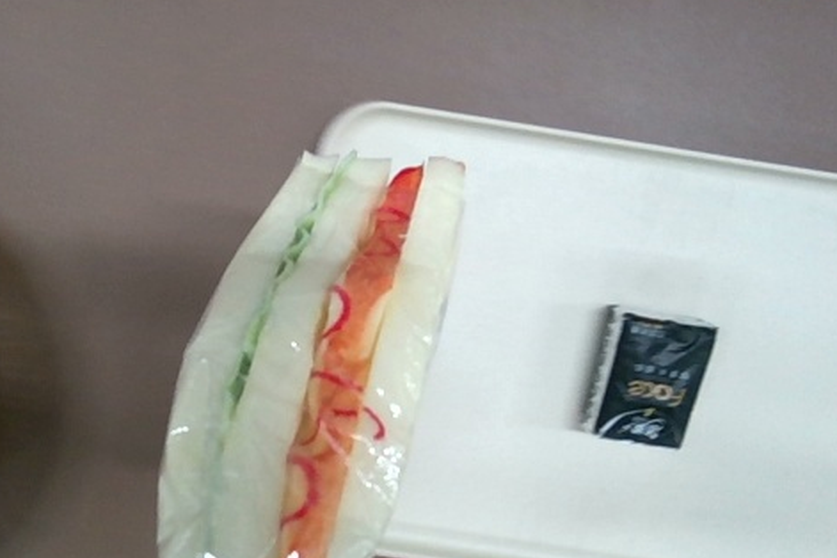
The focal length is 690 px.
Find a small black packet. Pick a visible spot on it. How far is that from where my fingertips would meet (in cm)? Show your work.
Where the fingertips would meet: at (303, 551), depth: about 16.3 cm
Small black packet: at (647, 377), depth: about 38.8 cm
Forward = object depth - fingertip depth = 38.8 - 16.3 = 22.5 cm
Right of the fingertips: about 17.7 cm
Down from the fingertips: about -2.6 cm
Straight-line distance = sqrt(forward^2 + right^2 + down^2) = sqrt(22.5^2 + 17.7^2 + (-2.6)^2) = 28.7 cm
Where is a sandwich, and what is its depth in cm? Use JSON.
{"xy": [304, 404], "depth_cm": 12.6}
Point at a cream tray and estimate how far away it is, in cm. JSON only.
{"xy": [779, 231], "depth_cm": 39.0}
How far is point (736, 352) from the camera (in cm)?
40.6
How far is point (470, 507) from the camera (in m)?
0.432
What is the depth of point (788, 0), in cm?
36.6
